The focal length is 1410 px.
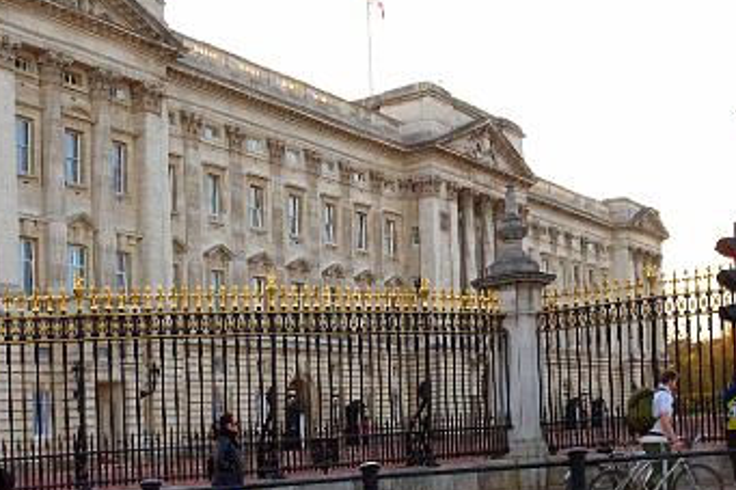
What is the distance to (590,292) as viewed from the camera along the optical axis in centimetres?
1983

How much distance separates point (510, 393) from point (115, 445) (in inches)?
218

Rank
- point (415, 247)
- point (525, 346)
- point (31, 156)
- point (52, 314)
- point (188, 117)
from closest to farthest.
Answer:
point (52, 314) → point (525, 346) → point (31, 156) → point (188, 117) → point (415, 247)

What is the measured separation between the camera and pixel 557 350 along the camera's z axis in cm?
2020

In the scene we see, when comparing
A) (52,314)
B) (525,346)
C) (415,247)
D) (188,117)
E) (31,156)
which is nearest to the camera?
(52,314)

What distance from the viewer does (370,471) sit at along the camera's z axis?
11109 millimetres

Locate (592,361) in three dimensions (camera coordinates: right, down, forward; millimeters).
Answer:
(3268, 1695, 20408)

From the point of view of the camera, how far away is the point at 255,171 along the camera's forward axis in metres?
66.0

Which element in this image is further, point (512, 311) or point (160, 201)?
point (160, 201)

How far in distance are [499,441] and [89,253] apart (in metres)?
35.5

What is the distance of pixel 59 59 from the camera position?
51.8 m

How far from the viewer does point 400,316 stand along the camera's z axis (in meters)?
19.3

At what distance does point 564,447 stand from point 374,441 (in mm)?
3196

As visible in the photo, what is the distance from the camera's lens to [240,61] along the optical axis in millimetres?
66105

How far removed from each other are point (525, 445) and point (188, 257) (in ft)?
138

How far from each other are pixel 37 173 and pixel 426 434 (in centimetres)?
3543

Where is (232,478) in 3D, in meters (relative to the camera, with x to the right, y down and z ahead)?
(-1.33, 2.30, 14.11)

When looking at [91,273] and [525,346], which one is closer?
[525,346]

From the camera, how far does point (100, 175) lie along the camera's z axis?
177 feet

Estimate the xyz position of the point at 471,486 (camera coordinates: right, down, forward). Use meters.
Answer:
(1.40, 3.25, 19.02)

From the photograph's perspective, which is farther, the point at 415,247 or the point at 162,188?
the point at 415,247

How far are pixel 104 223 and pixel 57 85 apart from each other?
215 inches

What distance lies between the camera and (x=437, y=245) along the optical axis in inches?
3104
